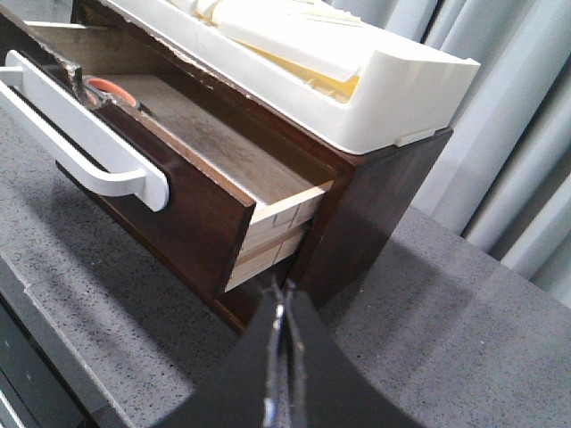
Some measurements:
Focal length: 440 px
[INFO] pulled-out drawer pixel: (192, 191)
[INFO] pixel of the white handle: (85, 144)
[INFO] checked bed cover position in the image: Not found.
